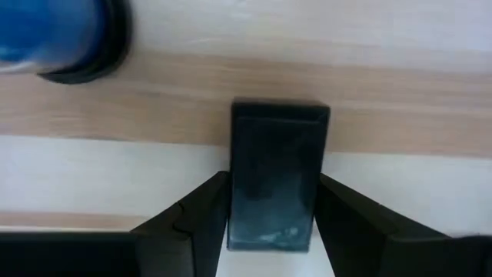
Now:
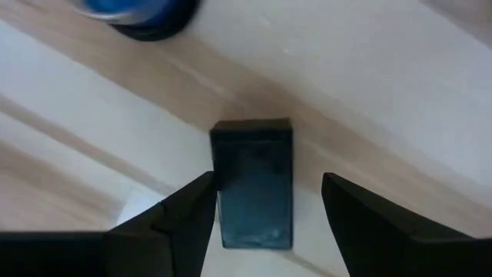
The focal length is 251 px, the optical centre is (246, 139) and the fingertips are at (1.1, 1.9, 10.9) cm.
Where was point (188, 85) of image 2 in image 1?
[167, 104]
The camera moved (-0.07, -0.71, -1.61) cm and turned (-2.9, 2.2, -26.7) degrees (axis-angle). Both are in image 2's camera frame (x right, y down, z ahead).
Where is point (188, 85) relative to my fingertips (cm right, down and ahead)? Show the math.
In image 1: (167, 104)
Lens distortion: small
With the camera's turn undone = (167, 104) rotated by (2.9, -2.2, 26.7) degrees = (183, 56)
Disparity in y = 56 - 85 = -29 px
Pixels from centre = 56 - 139 = -83 px
Depth = (focal length * move down - pixels from centre * move ahead) / disparity = (251 * (-0.71) - (-83) * (-1.61)) / (-29) = (-178.21 - 133.63) / (-29) = -311.84 / (-29) = 10.8 cm
Right of the camera = (x - centre x) * depth / focal length = (188 - 246) * 10.8 / 251 = -2.5 cm
Down from the camera = (y - centre y) * depth / focal length = (85 - 139) * 10.8 / 251 = -2.3 cm
From the fingertips = (right, down, depth) - fingertips = (-2.5, -2.3, 10.8) - (1.1, 1.9, 10.9) = (-3.6, -4.2, -0.1) cm
Between the fingers? no
